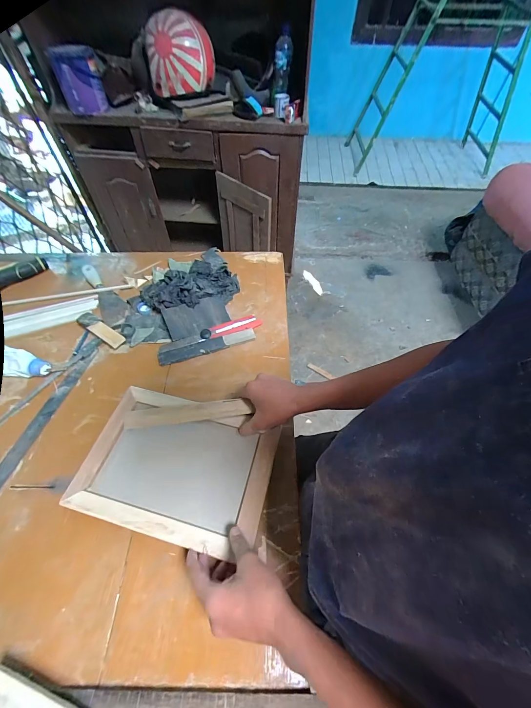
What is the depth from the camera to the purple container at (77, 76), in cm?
102.1
